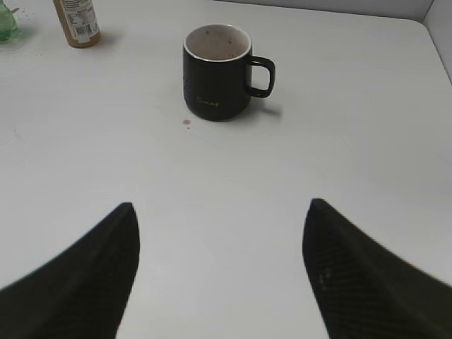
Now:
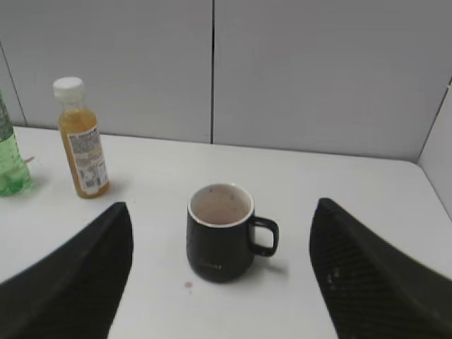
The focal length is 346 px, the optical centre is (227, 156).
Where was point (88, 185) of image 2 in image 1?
[78, 32]
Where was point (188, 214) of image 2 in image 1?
[184, 50]
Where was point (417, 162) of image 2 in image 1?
[423, 20]
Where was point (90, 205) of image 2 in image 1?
[83, 55]
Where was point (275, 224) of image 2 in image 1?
[272, 62]
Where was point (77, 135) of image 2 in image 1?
out of view
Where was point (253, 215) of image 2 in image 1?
[250, 53]
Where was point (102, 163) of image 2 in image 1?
[91, 8]
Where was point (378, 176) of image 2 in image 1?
[380, 33]
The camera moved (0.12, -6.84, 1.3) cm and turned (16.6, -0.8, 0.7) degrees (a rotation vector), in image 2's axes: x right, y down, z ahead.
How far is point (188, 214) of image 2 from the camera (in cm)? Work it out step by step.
In image 1: (184, 50)
Lens distortion: small
Corrected for the turn = (184, 50) rotated by (-16.6, 0.8, -0.7) degrees = (190, 154)
Disparity in y = 154 - 214 = -60 px
Pixels from centre = 154 - 156 = -2 px
Depth = (focal length · move down - pixels from centre · move ahead) / disparity = (346 · (-6.84) - (-2) · 1.3) / (-60) = (-2366.64 - (-2.6)) / (-60) = -2364.04 / (-60) = 39.4 cm
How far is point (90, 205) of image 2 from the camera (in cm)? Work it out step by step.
In image 1: (83, 55)
Lens distortion: small
Corrected for the turn = (83, 55) rotated by (-16.6, 0.8, -0.7) degrees = (94, 160)
Disparity in y = 160 - 205 = -45 px
Pixels from centre = 160 - 156 = 4 px
Depth = (focal length · move down - pixels from centre · move ahead) / disparity = (346 · (-6.84) - 4 · 1.3) / (-45) = (-2366.64 - 5.2) / (-45) = -2371.84 / (-45) = 52.7 cm
